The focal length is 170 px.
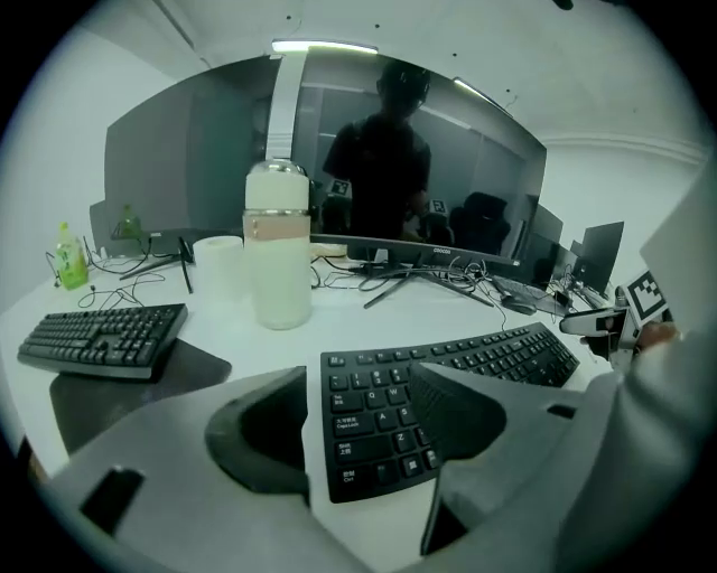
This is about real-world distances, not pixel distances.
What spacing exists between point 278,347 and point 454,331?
27.0cm

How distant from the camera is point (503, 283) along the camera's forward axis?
0.501 meters

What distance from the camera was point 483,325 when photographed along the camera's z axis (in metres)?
0.287

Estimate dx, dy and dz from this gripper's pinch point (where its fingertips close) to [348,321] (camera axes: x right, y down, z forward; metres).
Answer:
(-0.026, 0.003, 0.147)

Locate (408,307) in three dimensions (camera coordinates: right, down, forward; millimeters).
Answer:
(91, 42, 315)

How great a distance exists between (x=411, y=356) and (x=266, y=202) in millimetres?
238

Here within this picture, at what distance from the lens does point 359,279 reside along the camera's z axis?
1.310 feet

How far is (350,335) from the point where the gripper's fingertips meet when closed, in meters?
0.124

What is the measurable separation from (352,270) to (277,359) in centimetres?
29.1

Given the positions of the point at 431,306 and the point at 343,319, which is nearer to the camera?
the point at 343,319

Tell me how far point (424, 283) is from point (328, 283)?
240 mm

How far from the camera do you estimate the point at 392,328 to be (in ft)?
0.833

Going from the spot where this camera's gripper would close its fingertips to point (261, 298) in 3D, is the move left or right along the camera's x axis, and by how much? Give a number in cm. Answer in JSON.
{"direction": "left", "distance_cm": 13.4}

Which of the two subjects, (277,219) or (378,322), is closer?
(277,219)

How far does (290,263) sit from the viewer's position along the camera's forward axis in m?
0.192

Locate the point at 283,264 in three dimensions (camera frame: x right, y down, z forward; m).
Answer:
(-0.089, -0.024, 0.187)

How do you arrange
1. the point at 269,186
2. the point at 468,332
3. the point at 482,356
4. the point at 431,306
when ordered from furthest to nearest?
the point at 431,306 > the point at 468,332 > the point at 482,356 > the point at 269,186

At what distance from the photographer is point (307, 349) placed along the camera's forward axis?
197 mm

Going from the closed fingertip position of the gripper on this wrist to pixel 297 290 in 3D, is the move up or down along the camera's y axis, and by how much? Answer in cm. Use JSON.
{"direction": "up", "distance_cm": 4.6}

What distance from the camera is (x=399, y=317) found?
0.924 feet

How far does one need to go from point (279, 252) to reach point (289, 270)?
0.026 m

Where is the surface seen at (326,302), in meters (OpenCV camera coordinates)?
(-0.060, 0.031, 0.293)

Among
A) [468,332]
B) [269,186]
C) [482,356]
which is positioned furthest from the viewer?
[468,332]

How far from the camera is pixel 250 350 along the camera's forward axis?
0.584 ft

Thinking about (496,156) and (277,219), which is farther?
(496,156)

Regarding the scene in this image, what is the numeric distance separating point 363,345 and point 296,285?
11.7 centimetres

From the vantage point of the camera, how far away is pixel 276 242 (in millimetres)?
171
